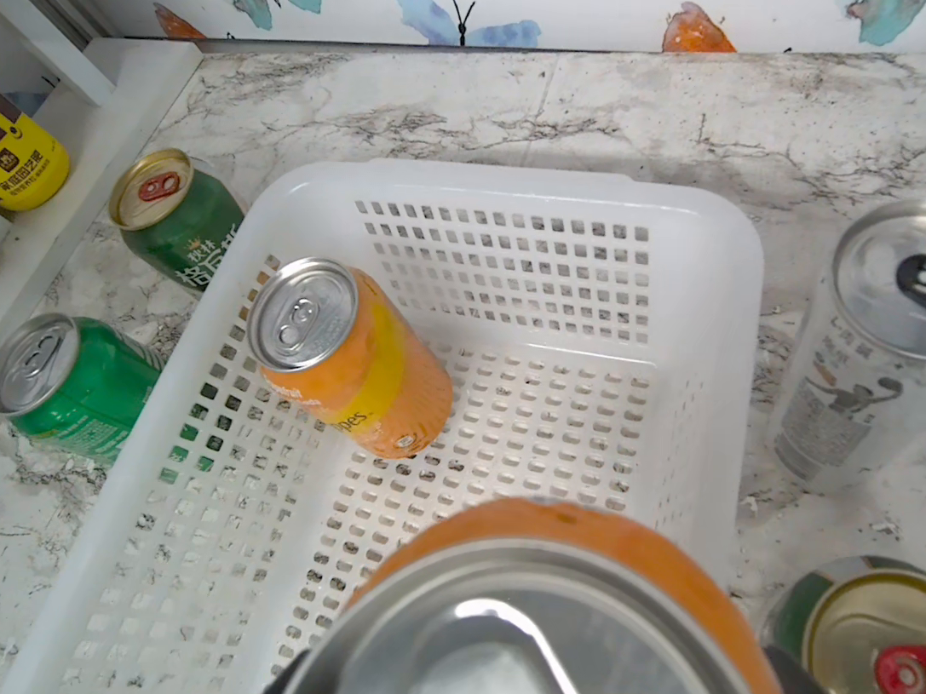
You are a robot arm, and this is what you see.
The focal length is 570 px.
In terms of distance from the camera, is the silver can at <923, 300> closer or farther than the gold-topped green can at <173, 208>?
closer

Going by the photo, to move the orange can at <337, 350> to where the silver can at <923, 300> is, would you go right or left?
right

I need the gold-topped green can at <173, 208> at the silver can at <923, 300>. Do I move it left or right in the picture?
right

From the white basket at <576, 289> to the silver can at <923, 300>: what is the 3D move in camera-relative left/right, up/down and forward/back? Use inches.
right by 3.6; down by 0.8; back by 5.4

